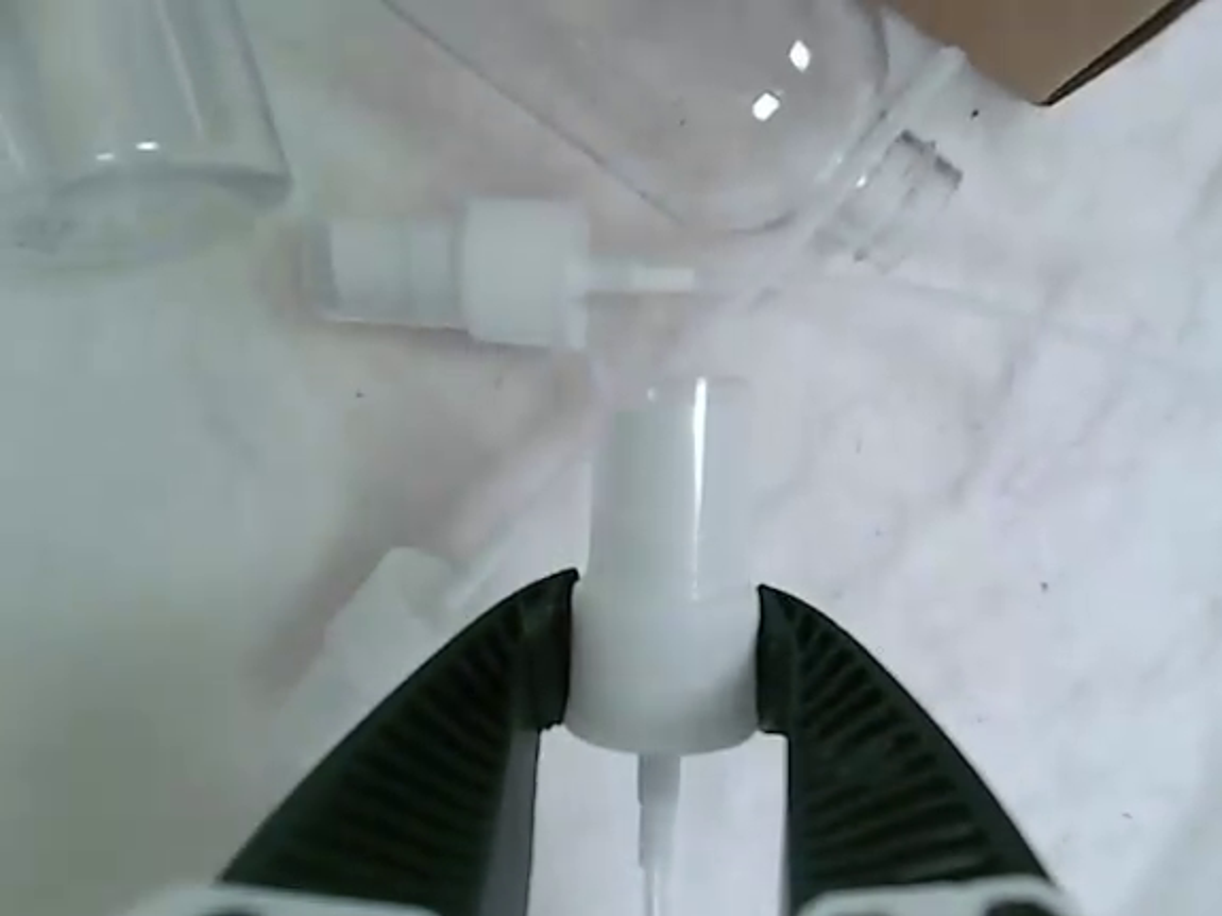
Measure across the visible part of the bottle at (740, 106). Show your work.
Real size ≈ 8.5 cm
Endpoints: (441, 43), (930, 146)
Size in pixels = √((930 - 441)² + (146 - 43)²) = 500 px
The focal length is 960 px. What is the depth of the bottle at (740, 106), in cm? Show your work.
Distance from the camera = focal length · real size / size in pixels = 960 · 8.5 / 500 = 16.3 cm
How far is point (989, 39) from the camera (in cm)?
15.7
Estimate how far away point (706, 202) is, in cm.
16.6
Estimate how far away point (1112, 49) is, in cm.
14.5
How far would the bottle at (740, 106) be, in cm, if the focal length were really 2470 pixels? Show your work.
Distance from the camera = focal length · real size / size in pixels = 2470 · 8.5 / 500 = 42.0 cm
